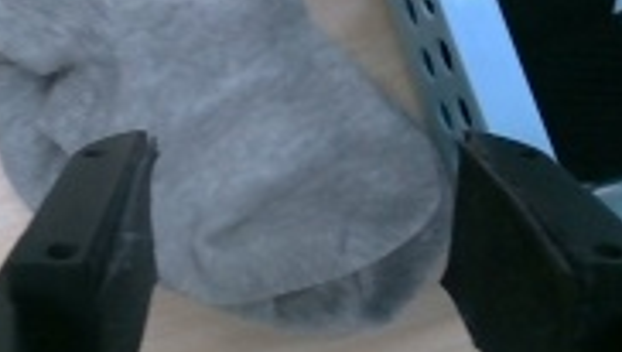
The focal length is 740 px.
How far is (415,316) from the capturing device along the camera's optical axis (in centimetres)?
22.8

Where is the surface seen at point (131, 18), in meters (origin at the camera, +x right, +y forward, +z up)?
(-0.049, 0.197, 0.043)

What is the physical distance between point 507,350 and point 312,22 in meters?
0.136

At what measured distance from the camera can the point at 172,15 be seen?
19.9 cm

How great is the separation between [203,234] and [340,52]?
0.207 ft

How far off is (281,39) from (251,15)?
0.011 m

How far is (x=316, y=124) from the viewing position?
0.203 meters

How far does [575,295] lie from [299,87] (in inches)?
5.40

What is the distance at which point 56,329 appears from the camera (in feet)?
0.238

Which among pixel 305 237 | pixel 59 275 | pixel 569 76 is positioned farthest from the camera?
pixel 569 76

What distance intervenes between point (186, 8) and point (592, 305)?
15.0 centimetres

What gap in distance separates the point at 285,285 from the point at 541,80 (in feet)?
0.309

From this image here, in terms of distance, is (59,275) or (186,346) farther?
(186,346)

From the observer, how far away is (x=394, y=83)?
0.225 meters

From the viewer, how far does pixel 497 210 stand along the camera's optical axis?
9.2cm

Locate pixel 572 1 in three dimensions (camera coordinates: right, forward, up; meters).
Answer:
(0.076, 0.226, 0.052)

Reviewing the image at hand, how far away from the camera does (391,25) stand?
22.5cm

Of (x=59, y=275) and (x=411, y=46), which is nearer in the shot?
(x=59, y=275)

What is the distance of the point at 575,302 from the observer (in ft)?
0.247

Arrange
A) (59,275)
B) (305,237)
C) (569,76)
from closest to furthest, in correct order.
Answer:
(59,275) < (305,237) < (569,76)

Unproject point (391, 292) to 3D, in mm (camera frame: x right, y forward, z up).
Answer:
(21, 207, -32)

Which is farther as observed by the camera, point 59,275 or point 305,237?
point 305,237

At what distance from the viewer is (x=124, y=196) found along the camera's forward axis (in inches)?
3.42
